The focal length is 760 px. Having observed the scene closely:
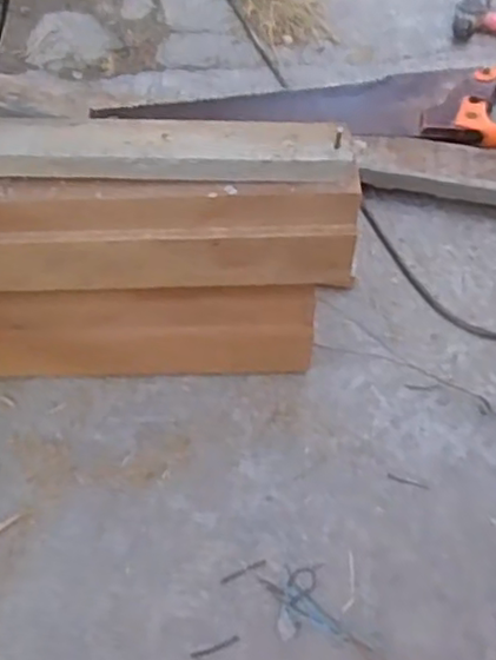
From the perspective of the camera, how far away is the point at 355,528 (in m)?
0.640

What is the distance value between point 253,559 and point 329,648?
7.7cm

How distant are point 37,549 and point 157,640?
112 millimetres

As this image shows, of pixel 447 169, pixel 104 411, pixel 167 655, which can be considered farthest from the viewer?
pixel 447 169

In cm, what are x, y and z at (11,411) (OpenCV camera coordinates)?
(-20.7, 6.6, 67.5)

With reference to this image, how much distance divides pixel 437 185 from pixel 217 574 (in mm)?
402

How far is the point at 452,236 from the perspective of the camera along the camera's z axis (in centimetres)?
76.1

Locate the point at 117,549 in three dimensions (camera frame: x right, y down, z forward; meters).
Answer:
(-0.103, 0.161, 0.627)

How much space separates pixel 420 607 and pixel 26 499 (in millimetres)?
308

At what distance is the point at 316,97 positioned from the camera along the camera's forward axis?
80.6cm

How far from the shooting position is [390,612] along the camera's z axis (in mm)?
613

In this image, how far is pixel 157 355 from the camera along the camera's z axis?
66.7 cm

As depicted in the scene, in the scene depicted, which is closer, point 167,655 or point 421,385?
point 167,655

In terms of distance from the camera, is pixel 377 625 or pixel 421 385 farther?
pixel 421 385

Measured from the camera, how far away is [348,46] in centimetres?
88.3

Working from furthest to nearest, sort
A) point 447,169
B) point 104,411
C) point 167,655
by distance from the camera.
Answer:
1. point 447,169
2. point 104,411
3. point 167,655

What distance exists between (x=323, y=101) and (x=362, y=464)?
0.379 meters

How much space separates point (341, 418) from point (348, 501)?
0.217 feet

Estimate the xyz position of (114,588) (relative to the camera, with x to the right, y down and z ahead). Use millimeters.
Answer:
(-102, 185, 616)

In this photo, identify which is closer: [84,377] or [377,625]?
[377,625]

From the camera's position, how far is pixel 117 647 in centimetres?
60.0

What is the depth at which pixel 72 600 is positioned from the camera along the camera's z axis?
24.06 inches

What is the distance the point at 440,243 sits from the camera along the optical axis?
0.757 meters
